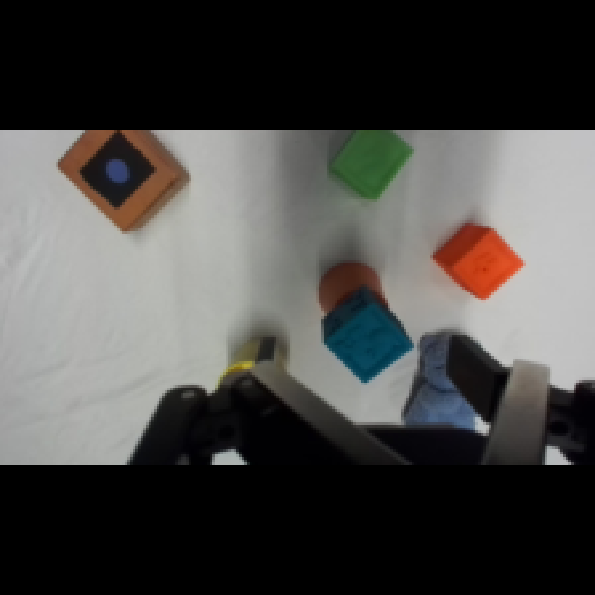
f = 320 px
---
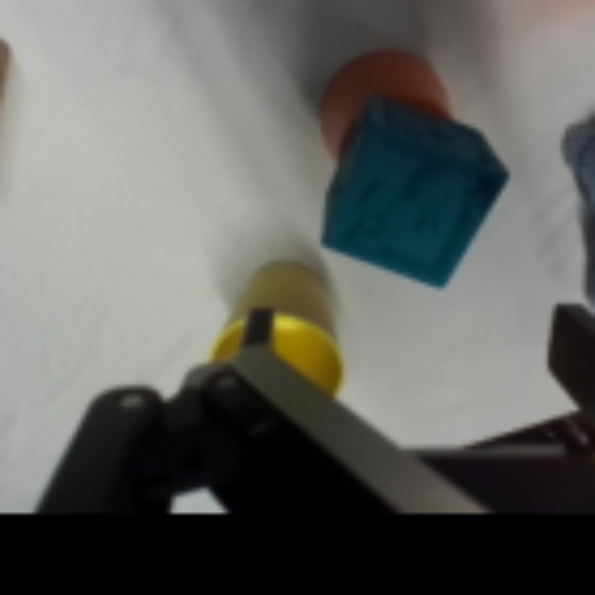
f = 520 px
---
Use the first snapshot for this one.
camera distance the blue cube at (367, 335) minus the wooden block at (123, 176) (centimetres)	-6
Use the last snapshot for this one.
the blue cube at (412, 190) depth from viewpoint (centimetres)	19
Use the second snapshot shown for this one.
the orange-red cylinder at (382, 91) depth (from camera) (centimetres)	22
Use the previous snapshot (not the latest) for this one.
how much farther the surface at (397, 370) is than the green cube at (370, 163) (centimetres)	13
